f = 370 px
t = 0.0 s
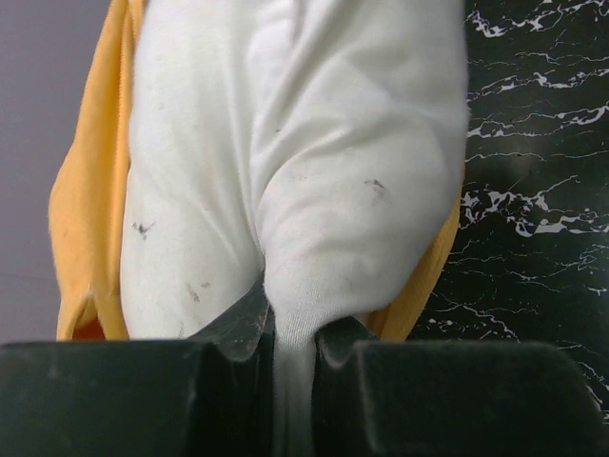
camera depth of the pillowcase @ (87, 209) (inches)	7
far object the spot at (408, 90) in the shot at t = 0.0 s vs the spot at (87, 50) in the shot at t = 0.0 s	spot at (87, 50) in the shot at t = 0.0 s
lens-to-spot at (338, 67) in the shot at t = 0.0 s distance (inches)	5
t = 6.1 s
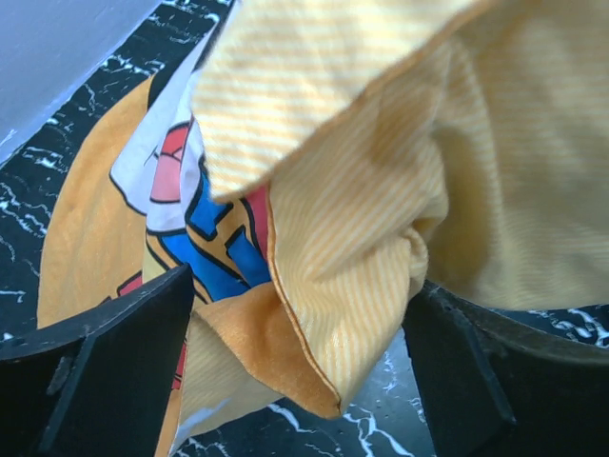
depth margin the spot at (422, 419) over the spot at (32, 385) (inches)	12
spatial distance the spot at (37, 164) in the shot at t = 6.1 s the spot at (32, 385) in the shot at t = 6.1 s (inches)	18
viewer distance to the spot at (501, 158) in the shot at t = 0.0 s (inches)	19
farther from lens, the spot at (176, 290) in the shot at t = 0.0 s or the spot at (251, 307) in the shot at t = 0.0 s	spot at (176, 290) in the shot at t = 0.0 s
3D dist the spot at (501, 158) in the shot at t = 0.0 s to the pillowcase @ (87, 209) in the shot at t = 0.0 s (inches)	19
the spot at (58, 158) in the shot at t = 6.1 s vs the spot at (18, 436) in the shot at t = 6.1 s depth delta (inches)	14
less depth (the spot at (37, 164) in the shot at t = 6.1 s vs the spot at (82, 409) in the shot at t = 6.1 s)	spot at (82, 409) in the shot at t = 6.1 s
